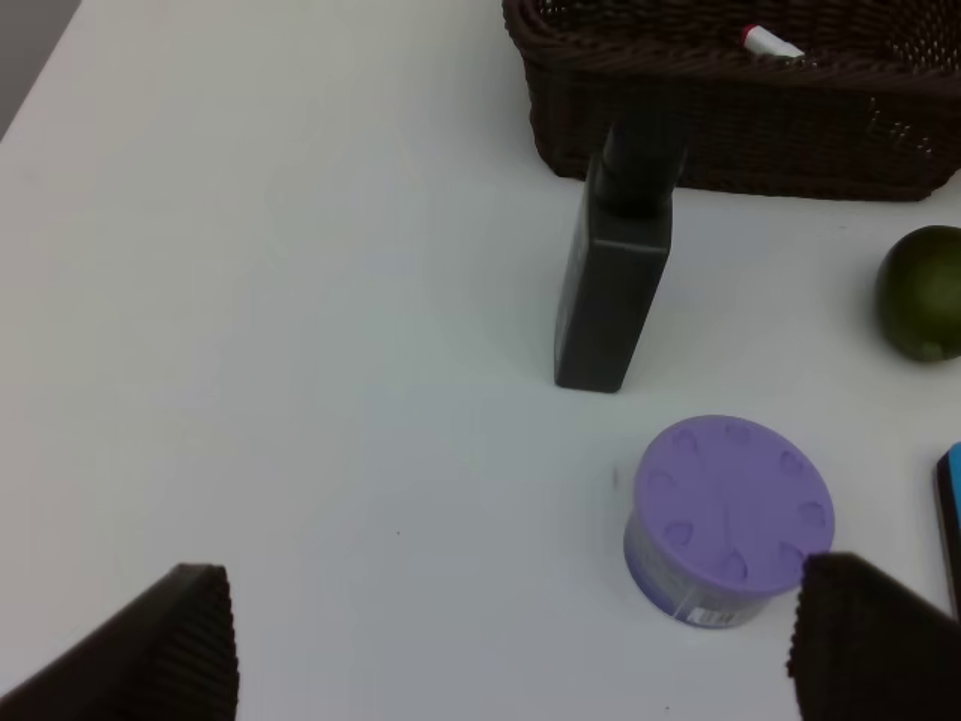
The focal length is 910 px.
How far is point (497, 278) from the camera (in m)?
0.484
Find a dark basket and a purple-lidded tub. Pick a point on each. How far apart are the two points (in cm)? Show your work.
Dark basket: at (856, 120), depth ≈ 47.0 cm
Purple-lidded tub: at (732, 503), depth ≈ 35.0 cm
Difference in the image plane ≈ 20.1 cm
Depth difference = 47.0 − 35.0 = 12.0 cm
Straight-line distance = √(difference in the image plane² + depth difference²) = √(20.1² + 12.0²) = 23.4 cm
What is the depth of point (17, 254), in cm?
46.8
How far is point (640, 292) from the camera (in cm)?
37.4
